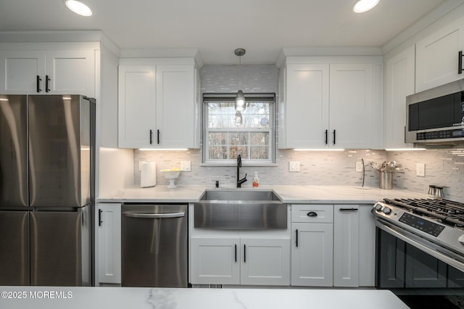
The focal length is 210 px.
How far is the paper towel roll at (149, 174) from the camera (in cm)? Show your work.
Edge pixels: (147, 161), (148, 187)
Real span ≈ 29.7 cm
Apparent span = sqrt((148 - 147)^2 + (187 - 161)^2) = 26 px
Distance from the camera = focal length * real span / apparent span = 210 * 29.7 / 26 = 239.9 cm
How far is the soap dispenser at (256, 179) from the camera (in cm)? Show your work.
Edge pixels: (255, 171), (255, 187)
Real span ≈ 19.1 cm
Apparent span = 187 - 171 = 16 px
Distance from the camera = focal length * real span / apparent span = 210 * 19.1 / 16 = 250.7 cm
